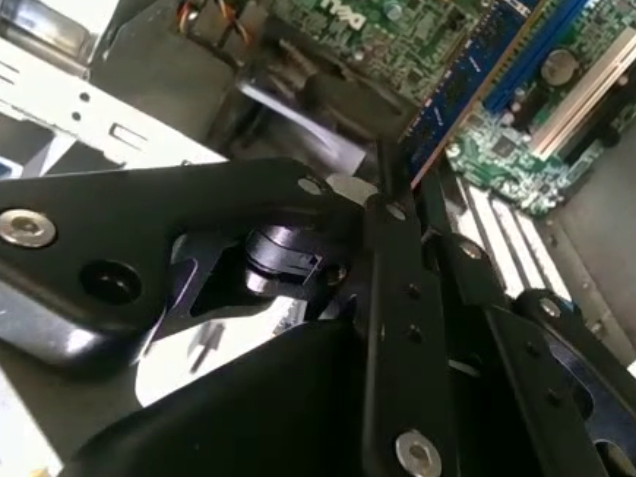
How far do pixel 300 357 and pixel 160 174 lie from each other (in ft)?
0.124

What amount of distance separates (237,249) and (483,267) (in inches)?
1.98

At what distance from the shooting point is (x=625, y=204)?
0.312 m

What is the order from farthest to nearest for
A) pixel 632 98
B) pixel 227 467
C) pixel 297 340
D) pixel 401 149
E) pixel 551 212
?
pixel 551 212 → pixel 632 98 → pixel 401 149 → pixel 297 340 → pixel 227 467

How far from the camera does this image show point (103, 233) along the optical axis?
3.15 inches

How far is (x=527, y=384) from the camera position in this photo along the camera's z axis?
80 mm

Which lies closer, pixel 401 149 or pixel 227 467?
pixel 227 467

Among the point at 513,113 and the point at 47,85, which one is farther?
the point at 513,113

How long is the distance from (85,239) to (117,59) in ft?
0.442

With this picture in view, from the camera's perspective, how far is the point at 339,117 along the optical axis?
8.23 inches

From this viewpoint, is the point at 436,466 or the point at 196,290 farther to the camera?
the point at 196,290

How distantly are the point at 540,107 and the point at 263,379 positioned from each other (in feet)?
0.973

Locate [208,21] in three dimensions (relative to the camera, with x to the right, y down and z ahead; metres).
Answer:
(-0.049, -0.097, 0.256)

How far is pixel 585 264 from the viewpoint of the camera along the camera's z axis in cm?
32.3

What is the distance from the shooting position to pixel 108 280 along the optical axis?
0.077 m

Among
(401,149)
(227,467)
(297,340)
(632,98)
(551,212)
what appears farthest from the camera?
(551,212)

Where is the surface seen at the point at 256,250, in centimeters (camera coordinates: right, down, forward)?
(-1.1, 0.2, 10.6)

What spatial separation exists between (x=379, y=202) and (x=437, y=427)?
5.9cm

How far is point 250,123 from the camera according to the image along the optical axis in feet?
0.630

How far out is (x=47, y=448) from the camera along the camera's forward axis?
0.065m

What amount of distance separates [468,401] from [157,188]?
0.187 feet

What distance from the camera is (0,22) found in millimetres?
162

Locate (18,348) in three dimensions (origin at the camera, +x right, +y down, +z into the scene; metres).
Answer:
(-0.035, 0.013, 0.072)
